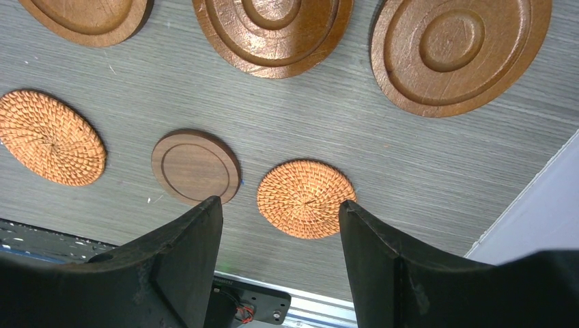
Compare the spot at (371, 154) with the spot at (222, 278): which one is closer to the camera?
The spot at (371, 154).
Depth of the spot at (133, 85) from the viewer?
9.9 inches.
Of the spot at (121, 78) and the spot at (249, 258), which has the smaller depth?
The spot at (121, 78).
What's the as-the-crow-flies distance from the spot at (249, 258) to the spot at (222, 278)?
2.3 inches.
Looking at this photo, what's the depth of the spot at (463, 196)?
11.0 inches.
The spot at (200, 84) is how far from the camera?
9.7 inches.
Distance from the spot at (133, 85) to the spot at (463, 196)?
12.5 inches.
